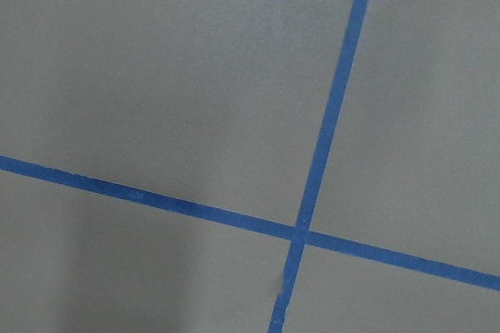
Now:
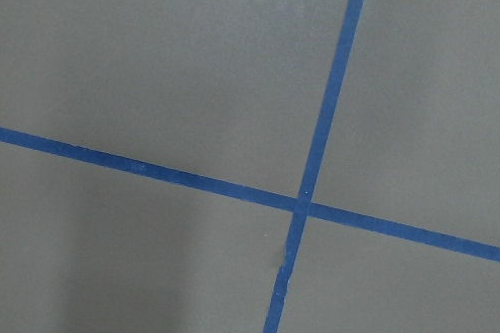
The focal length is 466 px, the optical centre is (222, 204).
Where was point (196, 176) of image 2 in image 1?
[194, 204]
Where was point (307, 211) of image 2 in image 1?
[305, 240]
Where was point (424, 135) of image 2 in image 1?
[423, 164]
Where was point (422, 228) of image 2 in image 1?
[420, 257]
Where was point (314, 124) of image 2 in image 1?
[311, 152]
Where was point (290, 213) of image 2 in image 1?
[288, 242]
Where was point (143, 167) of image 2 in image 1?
[141, 195]
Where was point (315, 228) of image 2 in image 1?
[313, 257]
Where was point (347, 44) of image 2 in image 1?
[345, 73]
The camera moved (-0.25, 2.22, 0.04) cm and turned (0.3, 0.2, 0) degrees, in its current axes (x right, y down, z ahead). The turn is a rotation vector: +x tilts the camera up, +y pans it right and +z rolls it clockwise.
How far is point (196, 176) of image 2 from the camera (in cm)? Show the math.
In image 1: (194, 204)
Lens distortion: small
Without the rotation = (194, 204) rotated by (-0.3, -0.2, 0) degrees = (192, 206)
Shift in y = 206 - 176 = 30 px
Pixels from centre = 206 - 204 = 2 px
Depth = (focal length * move down - pixels from centre * move ahead) / shift = (466 * 2.22 - 2 * 0.04) / 30 = (1034.52 - 0.08) / 30 = 1034.44 / 30 = 34.5 cm
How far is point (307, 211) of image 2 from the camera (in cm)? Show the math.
In image 1: (305, 240)
Lens distortion: small
Without the rotation = (305, 240) rotated by (-0.3, -0.2, 0) degrees = (303, 242)
Shift in y = 242 - 211 = 31 px
Pixels from centre = 242 - 204 = 38 px
Depth = (focal length * move down - pixels from centre * move ahead) / shift = (466 * 2.22 - 38 * 0.04) / 31 = (1034.52 - 1.52) / 31 = 1033 / 31 = 33.3 cm
